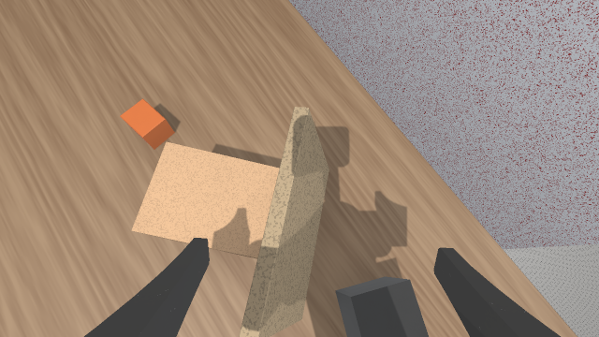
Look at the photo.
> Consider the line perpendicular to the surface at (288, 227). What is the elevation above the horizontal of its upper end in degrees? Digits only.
19
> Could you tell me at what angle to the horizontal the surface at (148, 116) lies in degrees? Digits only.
0
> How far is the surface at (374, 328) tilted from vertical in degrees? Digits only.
90
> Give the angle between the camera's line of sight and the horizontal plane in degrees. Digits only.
71
